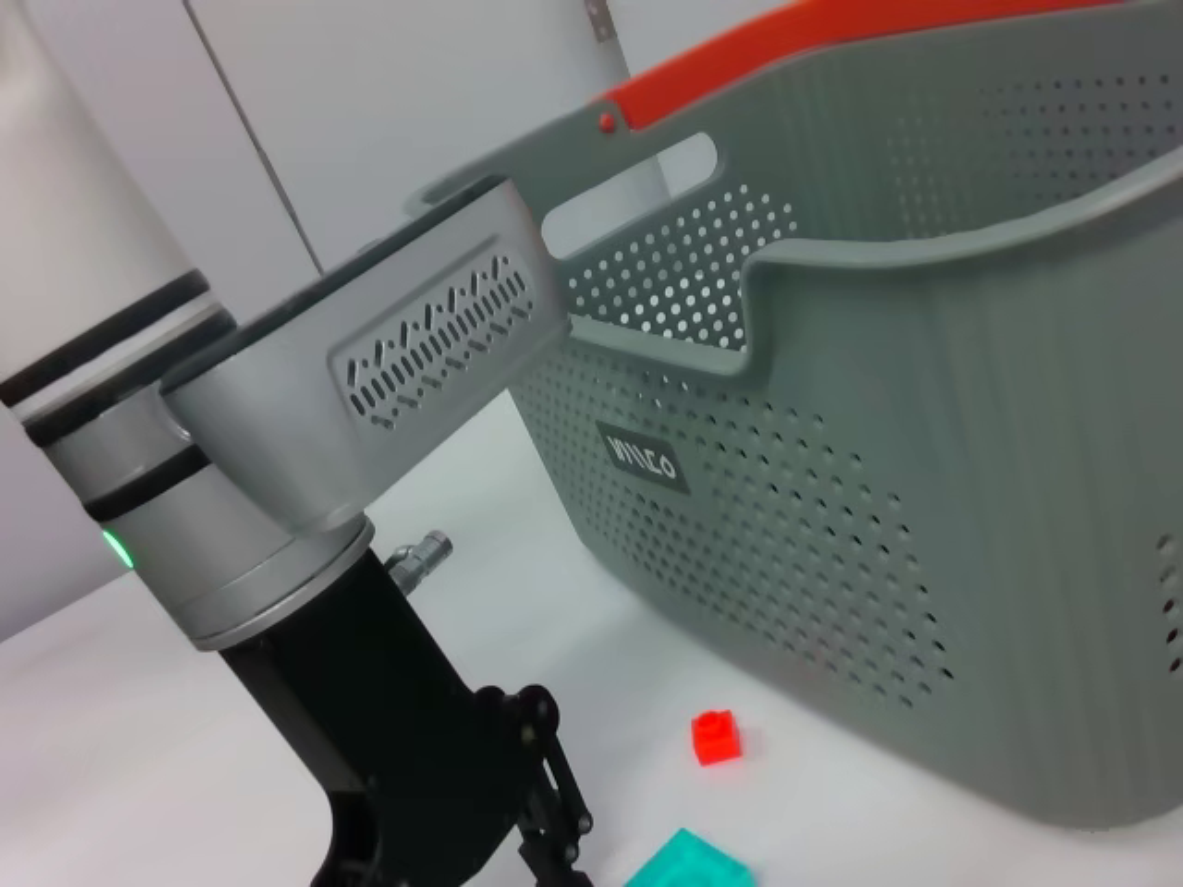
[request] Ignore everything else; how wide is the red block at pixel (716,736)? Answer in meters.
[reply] 0.018 meters
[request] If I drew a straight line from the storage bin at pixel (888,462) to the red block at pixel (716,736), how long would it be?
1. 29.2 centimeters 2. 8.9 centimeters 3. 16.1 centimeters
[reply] 3
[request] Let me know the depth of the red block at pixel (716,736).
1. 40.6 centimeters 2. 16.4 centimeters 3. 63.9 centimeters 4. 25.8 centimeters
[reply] 1
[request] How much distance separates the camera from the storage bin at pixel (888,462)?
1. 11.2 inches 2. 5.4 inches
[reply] 1
